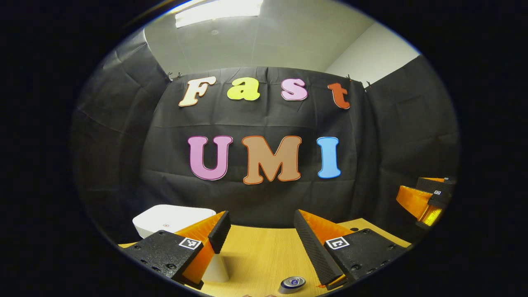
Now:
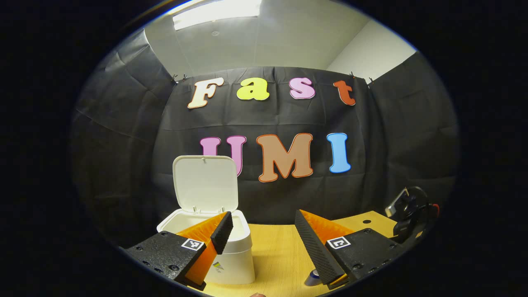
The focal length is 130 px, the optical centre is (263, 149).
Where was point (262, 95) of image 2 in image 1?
[252, 95]
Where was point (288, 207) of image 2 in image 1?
[272, 211]
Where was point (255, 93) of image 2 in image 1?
[246, 93]
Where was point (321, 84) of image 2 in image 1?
[315, 86]
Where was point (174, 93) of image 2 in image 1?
[168, 90]
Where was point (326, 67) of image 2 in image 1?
[324, 69]
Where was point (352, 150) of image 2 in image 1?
[343, 155]
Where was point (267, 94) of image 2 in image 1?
[258, 94]
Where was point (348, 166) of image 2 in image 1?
[338, 172]
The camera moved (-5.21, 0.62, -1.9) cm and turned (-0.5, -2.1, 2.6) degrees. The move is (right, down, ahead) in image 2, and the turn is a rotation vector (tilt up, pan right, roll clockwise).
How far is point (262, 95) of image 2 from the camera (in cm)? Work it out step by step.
Match in image 1: (252, 95)
Lens distortion: too large to triangulate
Depth by eye ~ 83.7 cm
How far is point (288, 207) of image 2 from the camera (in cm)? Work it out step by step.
Match in image 1: (272, 211)
Lens distortion: too large to triangulate
Depth by eye ~ 72.8 cm
